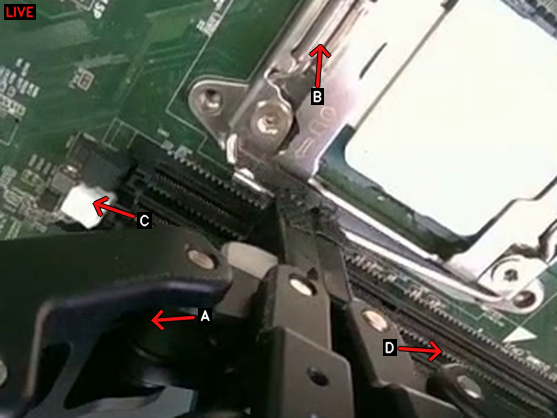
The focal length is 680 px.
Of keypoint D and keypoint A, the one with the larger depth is keypoint D.
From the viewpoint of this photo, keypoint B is fourteen centimetres away.
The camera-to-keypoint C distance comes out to fourteen centimetres.
